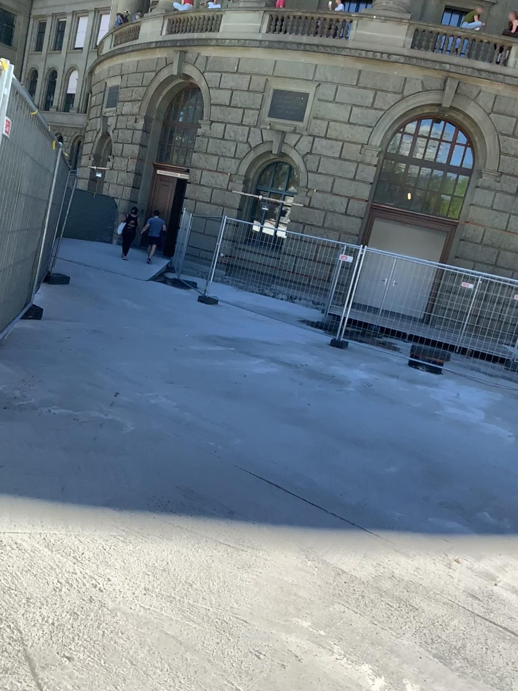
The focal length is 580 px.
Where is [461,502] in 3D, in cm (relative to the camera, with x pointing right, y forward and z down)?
(140, 403, 110)

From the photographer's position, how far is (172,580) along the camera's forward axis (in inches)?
91.3

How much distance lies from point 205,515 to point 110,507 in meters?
0.47

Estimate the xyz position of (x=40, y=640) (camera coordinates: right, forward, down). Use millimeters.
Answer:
(-696, 1833, 938)

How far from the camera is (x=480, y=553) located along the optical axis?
3.26 m

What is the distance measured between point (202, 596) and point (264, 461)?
1675 millimetres

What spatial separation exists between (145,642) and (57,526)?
76cm

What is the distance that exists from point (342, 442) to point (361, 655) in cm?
266

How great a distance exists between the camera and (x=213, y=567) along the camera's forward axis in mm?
2490

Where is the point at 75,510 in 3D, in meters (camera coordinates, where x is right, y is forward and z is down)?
(-0.85, 2.65, 0.76)

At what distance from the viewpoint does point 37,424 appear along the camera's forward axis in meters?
3.56

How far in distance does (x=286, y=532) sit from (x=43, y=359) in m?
2.87

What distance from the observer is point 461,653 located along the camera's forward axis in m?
2.32

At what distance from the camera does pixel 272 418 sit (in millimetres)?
4977

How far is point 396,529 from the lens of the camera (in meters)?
3.34

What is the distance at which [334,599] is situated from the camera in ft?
8.11

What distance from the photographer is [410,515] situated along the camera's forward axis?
3.58 meters
